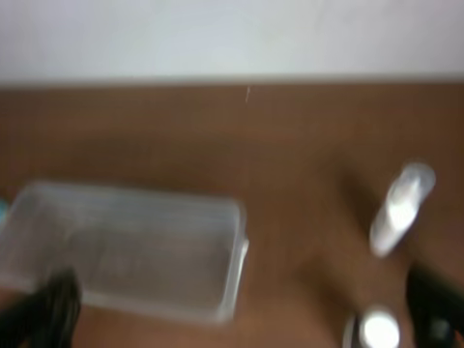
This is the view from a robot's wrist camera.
(1) Is the white bottle at 412,187 positioned less than 670 millimetres from the arm's fingertips? True or false?
Solution: True
(2) Distance from the end of the fingers to the container at 152,246, please.
Solution: 397 millimetres
